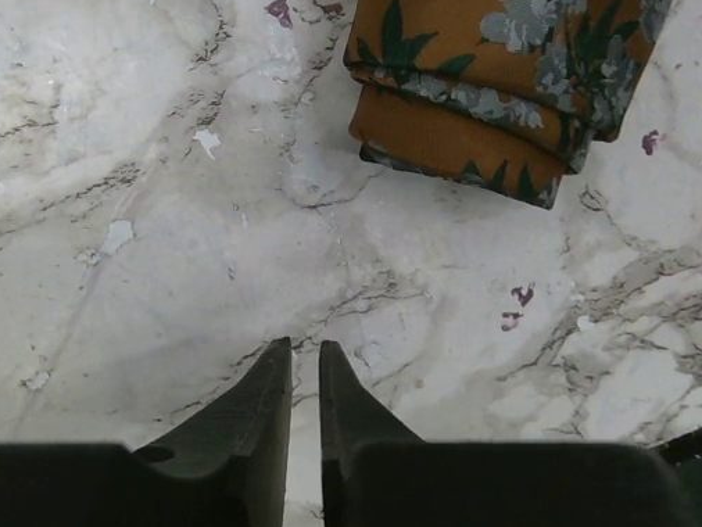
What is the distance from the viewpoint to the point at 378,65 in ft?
0.46

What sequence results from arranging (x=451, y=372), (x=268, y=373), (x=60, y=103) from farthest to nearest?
(x=451, y=372) → (x=60, y=103) → (x=268, y=373)

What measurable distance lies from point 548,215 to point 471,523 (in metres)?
0.20

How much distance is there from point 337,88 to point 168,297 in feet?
0.29

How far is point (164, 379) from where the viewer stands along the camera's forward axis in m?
0.18

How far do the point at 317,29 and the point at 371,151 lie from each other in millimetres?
47

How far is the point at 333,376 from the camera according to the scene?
0.369ft

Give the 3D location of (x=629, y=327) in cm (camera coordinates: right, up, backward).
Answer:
(12.0, -2.8, -23.7)

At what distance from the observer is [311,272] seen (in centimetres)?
19.0

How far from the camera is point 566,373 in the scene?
23.2 centimetres

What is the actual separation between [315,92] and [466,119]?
0.183ft

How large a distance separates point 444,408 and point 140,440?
11.5 cm

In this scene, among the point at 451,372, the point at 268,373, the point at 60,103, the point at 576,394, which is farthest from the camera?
the point at 576,394

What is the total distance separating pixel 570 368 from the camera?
0.760ft

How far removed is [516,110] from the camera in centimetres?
14.4

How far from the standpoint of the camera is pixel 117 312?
0.568 ft

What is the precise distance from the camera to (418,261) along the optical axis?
0.20 m

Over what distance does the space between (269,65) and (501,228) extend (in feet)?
0.34

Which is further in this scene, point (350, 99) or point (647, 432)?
point (647, 432)

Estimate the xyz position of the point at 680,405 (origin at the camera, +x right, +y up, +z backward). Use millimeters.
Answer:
(154, -66, -255)

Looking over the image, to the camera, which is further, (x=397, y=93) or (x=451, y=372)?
(x=451, y=372)

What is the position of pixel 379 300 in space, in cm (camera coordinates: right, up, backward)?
(1.0, -1.4, -20.0)

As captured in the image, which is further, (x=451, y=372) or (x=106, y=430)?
(x=451, y=372)
